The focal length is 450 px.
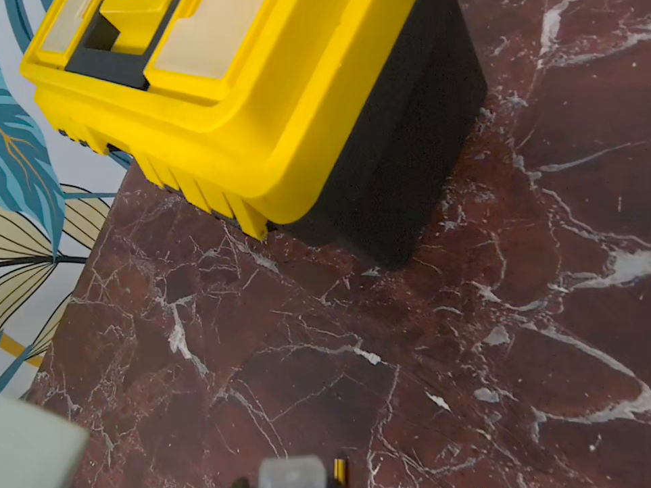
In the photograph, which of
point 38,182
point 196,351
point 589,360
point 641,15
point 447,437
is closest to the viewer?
point 589,360

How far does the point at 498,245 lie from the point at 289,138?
16.4 cm

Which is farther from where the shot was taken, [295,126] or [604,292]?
[604,292]

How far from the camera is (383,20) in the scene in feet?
0.67

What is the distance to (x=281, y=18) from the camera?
0.18 metres

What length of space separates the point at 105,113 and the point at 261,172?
16.0cm

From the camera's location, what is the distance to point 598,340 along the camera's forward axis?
0.825 feet

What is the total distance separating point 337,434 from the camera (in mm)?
306

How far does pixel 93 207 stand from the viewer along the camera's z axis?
61.4cm

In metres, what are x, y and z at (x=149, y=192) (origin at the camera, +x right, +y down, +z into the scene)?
(-0.215, -0.058, 0.532)

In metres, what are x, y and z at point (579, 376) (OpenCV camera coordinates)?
(0.130, 0.064, 0.250)

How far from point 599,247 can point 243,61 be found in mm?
212

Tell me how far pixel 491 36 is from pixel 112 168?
511 millimetres

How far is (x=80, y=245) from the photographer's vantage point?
1.997 ft

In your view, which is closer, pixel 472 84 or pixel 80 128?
pixel 472 84

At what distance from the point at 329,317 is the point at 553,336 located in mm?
145

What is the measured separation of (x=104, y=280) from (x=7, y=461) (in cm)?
49.2

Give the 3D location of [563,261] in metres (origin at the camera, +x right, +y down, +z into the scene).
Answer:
(0.133, 0.009, 0.273)

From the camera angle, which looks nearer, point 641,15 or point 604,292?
point 604,292

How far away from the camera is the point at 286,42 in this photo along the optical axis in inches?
7.34

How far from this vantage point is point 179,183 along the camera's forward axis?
0.815 feet

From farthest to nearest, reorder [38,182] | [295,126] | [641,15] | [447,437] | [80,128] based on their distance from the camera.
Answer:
1. [38,182]
2. [80,128]
3. [641,15]
4. [447,437]
5. [295,126]

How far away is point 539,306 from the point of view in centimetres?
27.1
